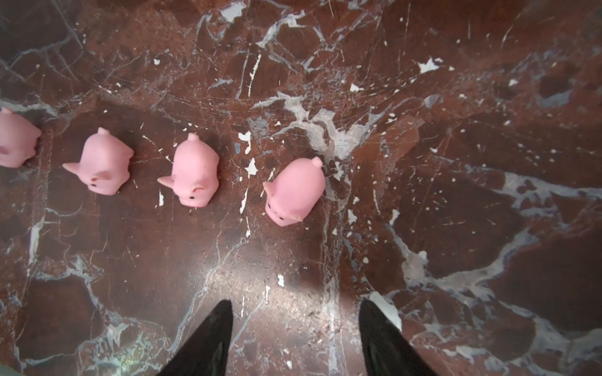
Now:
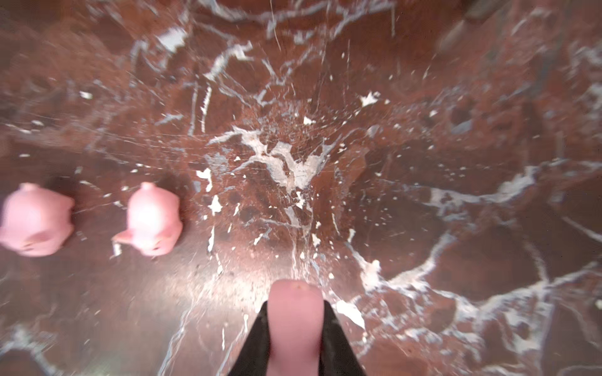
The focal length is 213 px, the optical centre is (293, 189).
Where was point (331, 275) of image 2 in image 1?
[366, 260]
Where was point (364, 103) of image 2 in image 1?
[422, 70]
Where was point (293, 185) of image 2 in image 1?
[332, 155]
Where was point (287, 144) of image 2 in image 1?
[330, 111]
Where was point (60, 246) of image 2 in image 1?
[118, 190]
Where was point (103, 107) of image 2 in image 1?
[168, 72]
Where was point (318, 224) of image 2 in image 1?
[356, 199]
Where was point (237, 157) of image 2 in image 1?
[278, 122]
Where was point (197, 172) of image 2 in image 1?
[238, 134]
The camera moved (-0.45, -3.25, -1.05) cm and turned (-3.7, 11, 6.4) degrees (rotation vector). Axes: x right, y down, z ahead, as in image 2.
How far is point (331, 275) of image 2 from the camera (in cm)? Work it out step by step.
Match in image 1: (366, 260)
Lens distortion: small
Corrected for the turn = (366, 260) rotated by (3.7, -11, -6.4) degrees = (328, 236)
Shift in y = 236 - 275 = -39 px
Pixels from centre = 236 - 189 = 47 px
Depth = (focal length * move down - pixels from centre * move ahead) / shift = (213 * (-3.25) - 47 * (-1.05)) / (-39) = (-692.25 - (-49.35)) / (-39) = -642.9 / (-39) = 16.5 cm
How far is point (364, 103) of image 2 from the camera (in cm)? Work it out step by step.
Match in image 1: (422, 70)
Lens distortion: small, but non-square pixels can throw off triangulation
Depth ~ 16.6 cm
